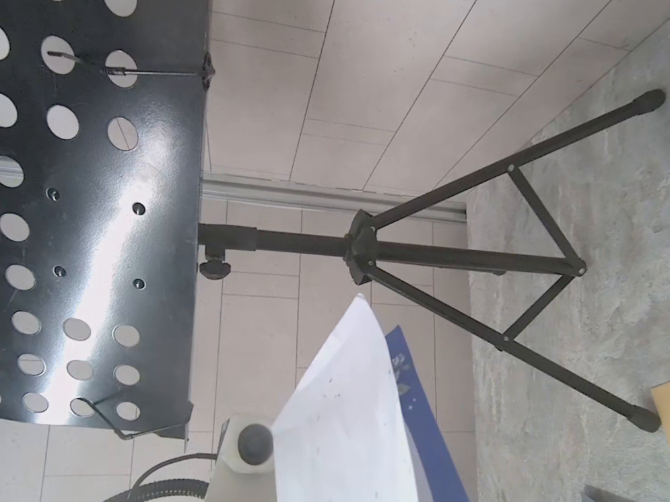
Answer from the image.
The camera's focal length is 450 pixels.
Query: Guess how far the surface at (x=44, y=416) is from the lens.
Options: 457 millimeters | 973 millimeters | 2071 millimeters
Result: 457 millimeters
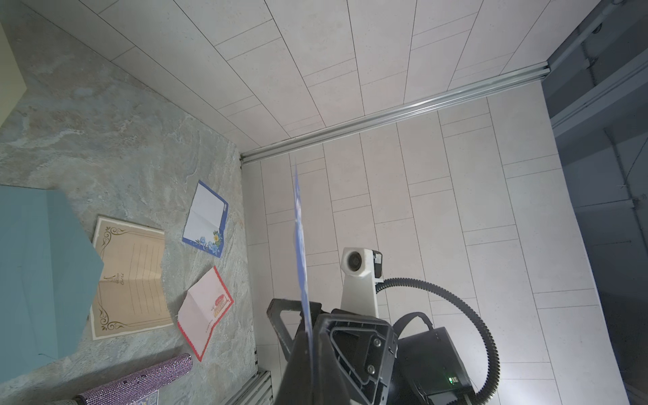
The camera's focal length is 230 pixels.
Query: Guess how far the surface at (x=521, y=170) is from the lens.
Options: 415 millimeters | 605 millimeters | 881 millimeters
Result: 605 millimeters
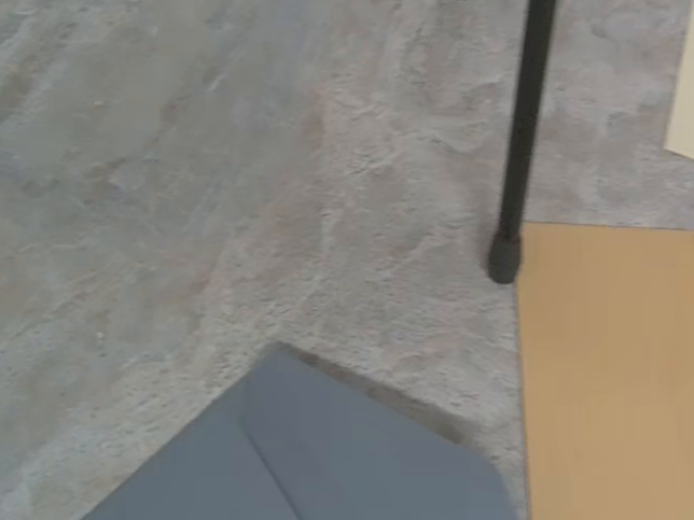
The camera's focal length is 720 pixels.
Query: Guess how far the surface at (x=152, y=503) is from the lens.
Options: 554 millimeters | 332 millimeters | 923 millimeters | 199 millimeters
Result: 332 millimeters
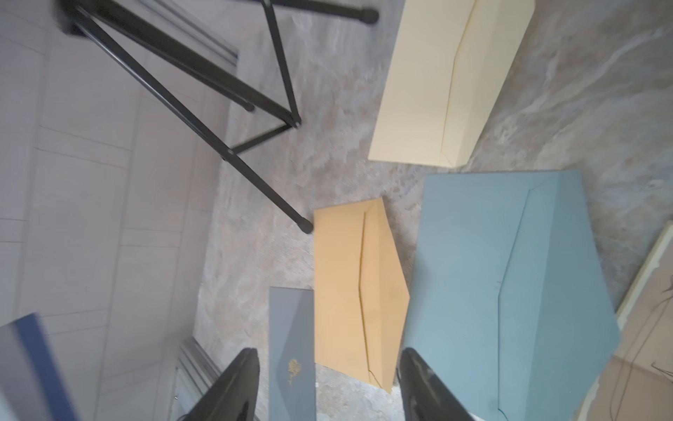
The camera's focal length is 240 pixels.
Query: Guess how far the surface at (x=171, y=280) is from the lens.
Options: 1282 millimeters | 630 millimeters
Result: 630 millimeters
